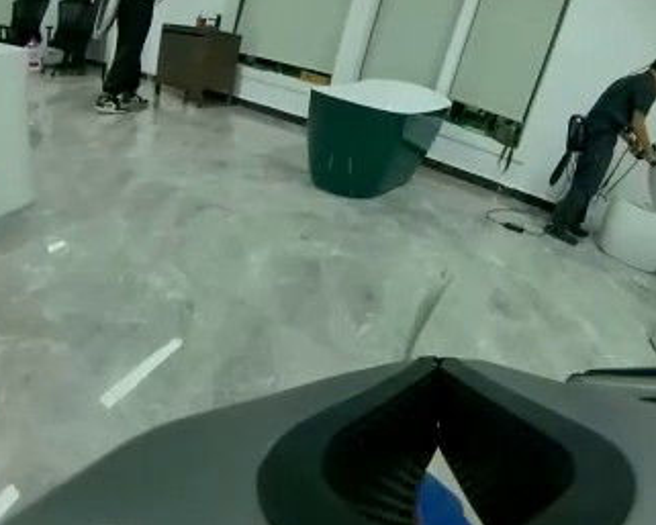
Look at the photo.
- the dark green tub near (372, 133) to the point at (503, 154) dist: 1.55 metres.
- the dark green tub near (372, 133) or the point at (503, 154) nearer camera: The dark green tub near (372, 133).
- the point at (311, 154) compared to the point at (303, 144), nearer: The point at (311, 154).
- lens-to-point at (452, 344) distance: 0.87 metres.
